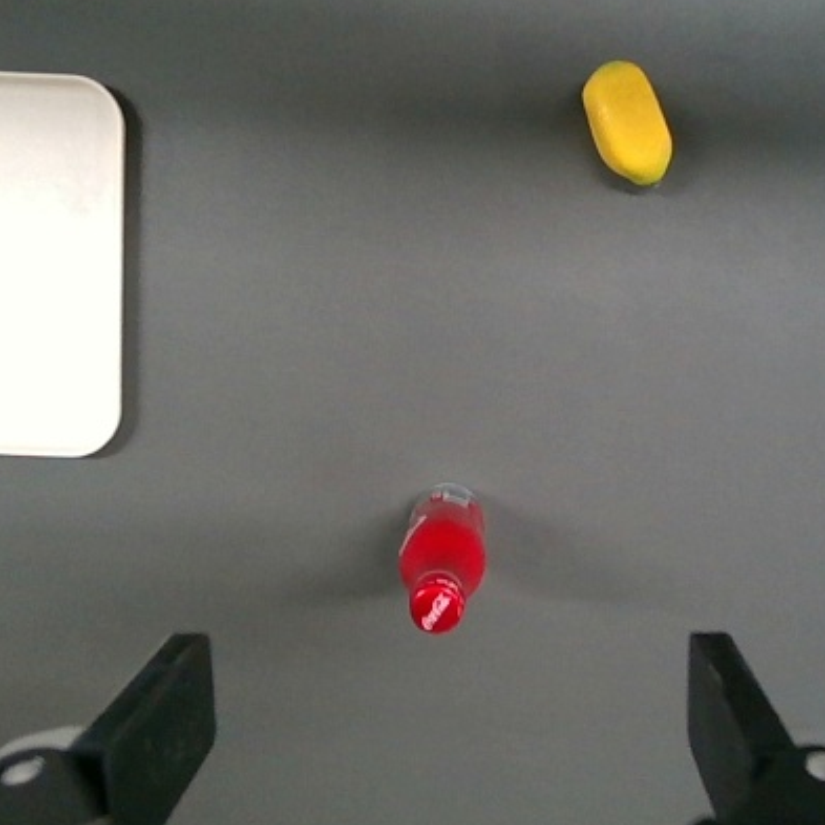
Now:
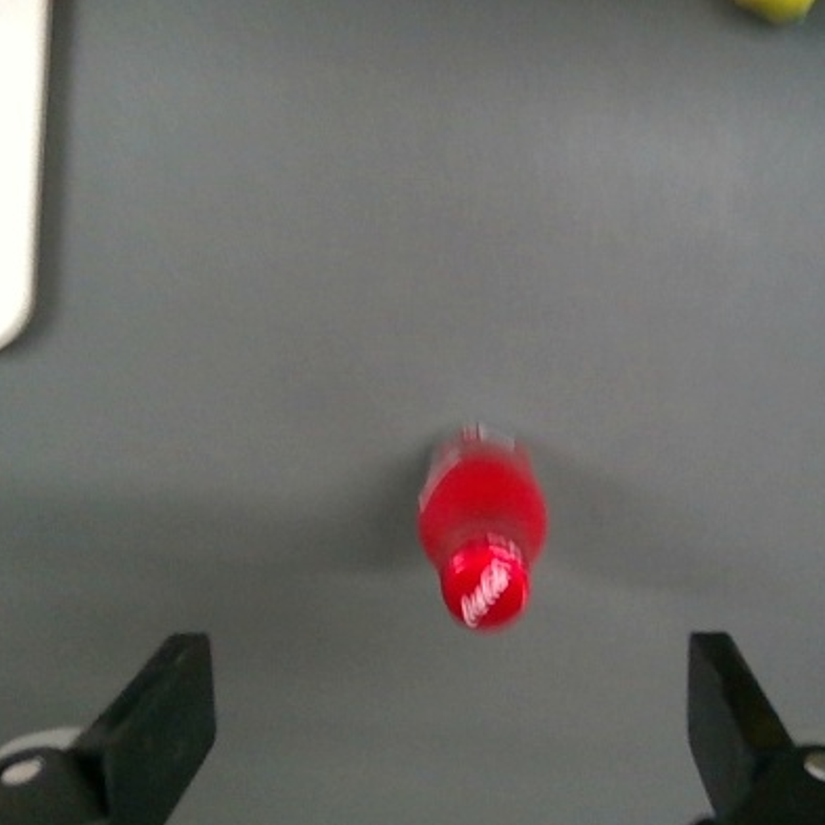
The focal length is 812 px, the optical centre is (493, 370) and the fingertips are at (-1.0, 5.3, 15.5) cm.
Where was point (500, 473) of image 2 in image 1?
[452, 529]
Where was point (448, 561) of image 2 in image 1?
[410, 594]
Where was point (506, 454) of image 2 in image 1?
[462, 509]
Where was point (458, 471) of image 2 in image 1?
[423, 529]
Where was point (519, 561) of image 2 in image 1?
[455, 592]
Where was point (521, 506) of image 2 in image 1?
[464, 553]
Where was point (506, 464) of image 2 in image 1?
[461, 517]
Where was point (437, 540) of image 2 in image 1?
[406, 579]
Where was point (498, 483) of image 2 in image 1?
[449, 537]
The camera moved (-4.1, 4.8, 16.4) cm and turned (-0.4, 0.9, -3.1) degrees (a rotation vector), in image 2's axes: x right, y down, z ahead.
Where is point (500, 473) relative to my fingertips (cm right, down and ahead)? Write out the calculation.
Match in image 1: (452, 529)
Lens distortion: small
Corrected for the turn = (452, 529) rotated by (0.4, -0.9, 3.1) degrees = (431, 520)
Parallax in x = 431 - 500 = -69 px
Pixels from centre = 431 - 493 = -62 px
Depth = (focal length * move right - pixels from centre * move ahead) / parallax = (812 * (-4.1) - (-62) * 16.4) / (-69) = (-3329.2 - (-1016.8)) / (-69) = -2312.4 / (-69) = 33.5 cm
Right of the camera = (x - centre x) * depth / focal length = (500 - 493) * 33.5 / 812 = 0.3 cm
Down from the camera = (y - centre y) * depth / focal length = (473 - 370) * 33.5 / 812 = 4.2 cm
From the fingertips = (right, down, depth) - fingertips = (0.3, 4.2, 33.5) - (-1.0, 5.3, 15.5) = (1.3, -1.1, 18.0) cm
Between the fingers? no
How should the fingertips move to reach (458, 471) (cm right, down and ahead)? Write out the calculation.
Match in image 1: (423, 529)
Lens distortion: small
Corrected for the turn = (423, 529) rotated by (0.4, -0.9, 3.1) degrees = (402, 519)
Parallax in x = 402 - 458 = -56 px
Pixels from centre = 402 - 493 = -91 px
Depth = (focal length * move right - pixels from centre * move ahead) / parallax = (812 * (-4.1) - (-91) * 16.4) / (-56) = (-3329.2 - (-1492.4)) / (-56) = -1836.8 / (-56) = 32.8 cm
Right of the camera = (x - centre x) * depth / focal length = (458 - 493) * 32.8 / 812 = -1.4 cm
Down from the camera = (y - centre y) * depth / focal length = (471 - 370) * 32.8 / 812 = 4.1 cm
From the fingertips = (right, down, depth) - fingertips = (-1.4, 4.1, 32.8) - (-1.0, 5.3, 15.5) = (-0.4, -1.2, 17.3) cm
Between the fingers? no
